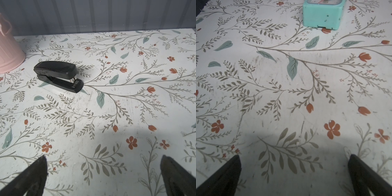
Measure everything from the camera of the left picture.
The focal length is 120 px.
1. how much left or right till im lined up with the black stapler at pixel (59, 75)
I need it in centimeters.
I'd say 9.0 centimeters to the left.
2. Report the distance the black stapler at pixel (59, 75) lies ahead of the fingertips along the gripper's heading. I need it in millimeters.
154 millimeters in the pointing direction.
